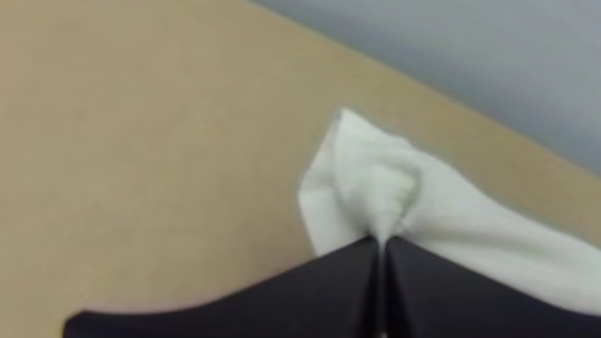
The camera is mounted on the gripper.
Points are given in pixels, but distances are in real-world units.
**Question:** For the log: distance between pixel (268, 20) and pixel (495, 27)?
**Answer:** About 6.5 inches

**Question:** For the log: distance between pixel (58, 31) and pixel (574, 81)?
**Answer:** About 15.1 inches

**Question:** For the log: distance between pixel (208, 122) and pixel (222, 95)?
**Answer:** About 0.9 inches

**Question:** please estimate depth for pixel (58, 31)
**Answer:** About 10.7 inches

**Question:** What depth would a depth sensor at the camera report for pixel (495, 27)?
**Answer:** About 11.7 inches

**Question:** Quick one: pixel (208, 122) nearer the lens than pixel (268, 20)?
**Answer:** Yes

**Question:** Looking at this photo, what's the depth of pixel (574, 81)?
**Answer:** About 12.3 inches

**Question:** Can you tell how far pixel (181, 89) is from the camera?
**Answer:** About 11.1 inches

